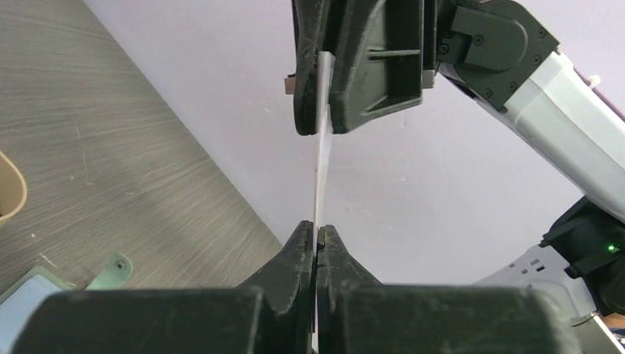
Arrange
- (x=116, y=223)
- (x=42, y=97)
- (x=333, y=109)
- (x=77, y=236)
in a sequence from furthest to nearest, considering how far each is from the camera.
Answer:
(x=42, y=97) > (x=116, y=223) > (x=77, y=236) > (x=333, y=109)

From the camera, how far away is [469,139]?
624mm

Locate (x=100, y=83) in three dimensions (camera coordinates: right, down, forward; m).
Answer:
(-0.300, -0.132, 0.528)

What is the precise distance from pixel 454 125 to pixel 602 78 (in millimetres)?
229

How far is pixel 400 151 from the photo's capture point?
64.6cm

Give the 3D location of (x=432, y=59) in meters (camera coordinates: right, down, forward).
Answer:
(0.061, -0.059, 0.186)

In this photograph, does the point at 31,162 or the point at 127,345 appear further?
the point at 31,162

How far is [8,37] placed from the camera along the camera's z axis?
43.6cm

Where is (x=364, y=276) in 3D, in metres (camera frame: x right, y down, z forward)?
(0.013, 0.025, 0.090)

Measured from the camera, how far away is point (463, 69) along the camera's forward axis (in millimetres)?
251

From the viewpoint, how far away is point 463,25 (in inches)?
9.16

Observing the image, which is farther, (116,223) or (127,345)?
(116,223)

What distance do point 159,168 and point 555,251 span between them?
49.2 cm

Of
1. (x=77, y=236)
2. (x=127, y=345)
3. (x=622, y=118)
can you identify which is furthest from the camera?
(x=77, y=236)

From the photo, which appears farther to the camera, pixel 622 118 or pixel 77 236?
pixel 77 236

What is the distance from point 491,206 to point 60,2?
2.557ft

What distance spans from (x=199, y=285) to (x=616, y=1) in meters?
0.711

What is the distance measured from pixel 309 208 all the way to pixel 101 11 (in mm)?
510

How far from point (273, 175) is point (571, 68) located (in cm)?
50.1

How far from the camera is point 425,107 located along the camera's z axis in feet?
2.050

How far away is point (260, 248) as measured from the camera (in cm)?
61.0

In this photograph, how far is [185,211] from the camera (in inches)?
19.86

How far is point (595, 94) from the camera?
26.9 cm
